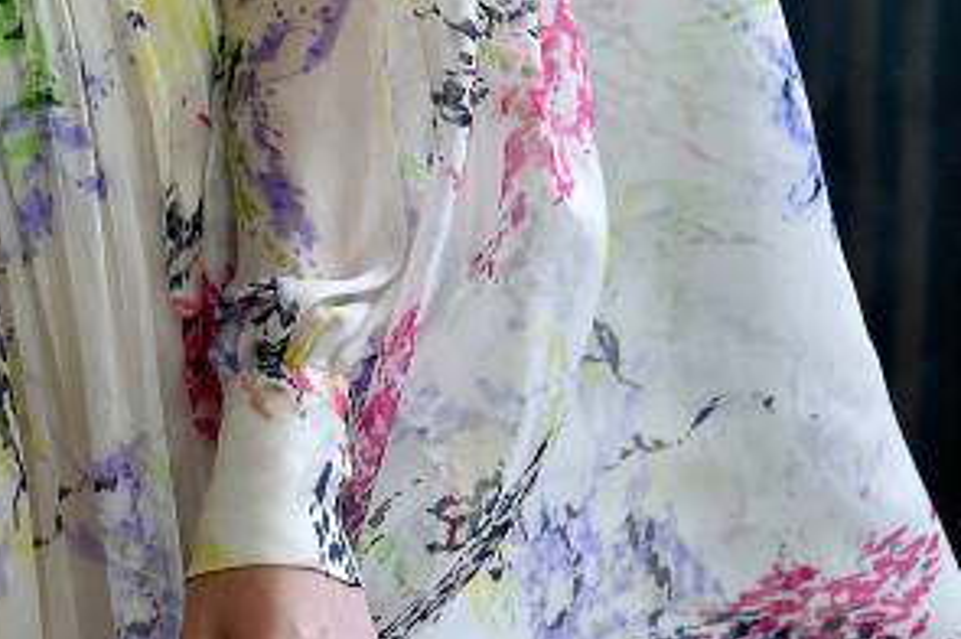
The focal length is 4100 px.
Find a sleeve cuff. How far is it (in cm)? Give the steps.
Pixel: (278, 477)
Opposite edges: (265, 562), (298, 370)
Size in the image = sqrt((298 - 265)**2 + (562 - 370)**2) = 195 px
Actual size ~ 9.0 cm
Depth = focal length * actual size / size in the image = 4100 * 9.0 / 195 = 189.2 cm
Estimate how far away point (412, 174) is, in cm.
197.2
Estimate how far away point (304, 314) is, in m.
1.922
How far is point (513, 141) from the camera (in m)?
2.008
